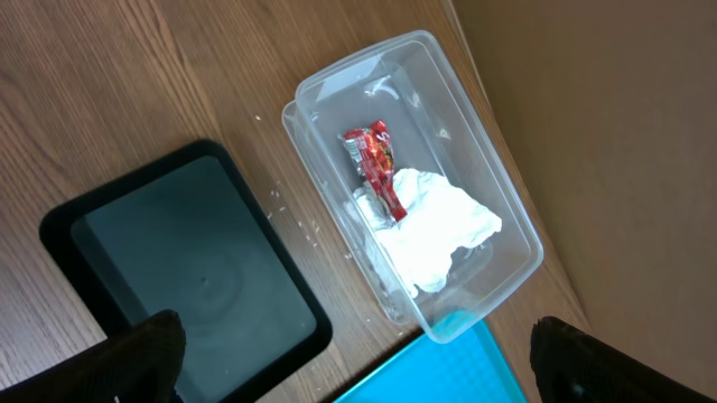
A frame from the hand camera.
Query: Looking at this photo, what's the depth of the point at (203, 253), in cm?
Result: 41.2 cm
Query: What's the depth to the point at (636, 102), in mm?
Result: 395 mm
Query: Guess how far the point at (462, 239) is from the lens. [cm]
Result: 48.0 cm
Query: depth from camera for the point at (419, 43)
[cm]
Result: 42.7 cm
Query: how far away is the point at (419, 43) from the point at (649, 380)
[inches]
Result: 16.8 in
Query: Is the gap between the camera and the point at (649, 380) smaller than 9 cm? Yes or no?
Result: yes
